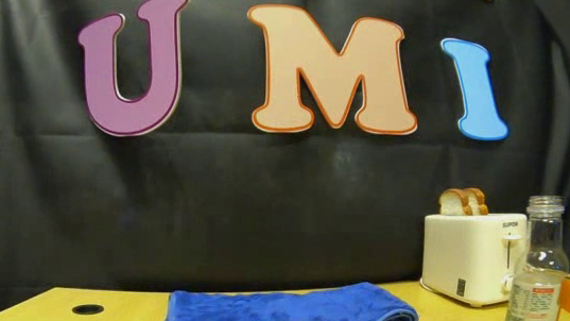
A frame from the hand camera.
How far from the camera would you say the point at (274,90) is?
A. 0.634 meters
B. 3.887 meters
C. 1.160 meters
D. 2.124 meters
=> A. 0.634 meters
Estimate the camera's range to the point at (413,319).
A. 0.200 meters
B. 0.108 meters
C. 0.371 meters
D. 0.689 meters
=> C. 0.371 meters
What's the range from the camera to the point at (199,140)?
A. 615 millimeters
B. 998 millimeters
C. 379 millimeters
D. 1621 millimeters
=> A. 615 millimeters
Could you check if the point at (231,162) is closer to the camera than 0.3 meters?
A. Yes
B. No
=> B. No
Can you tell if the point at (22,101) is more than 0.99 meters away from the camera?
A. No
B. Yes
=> A. No
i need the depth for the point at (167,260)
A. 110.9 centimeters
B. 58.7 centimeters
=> B. 58.7 centimeters
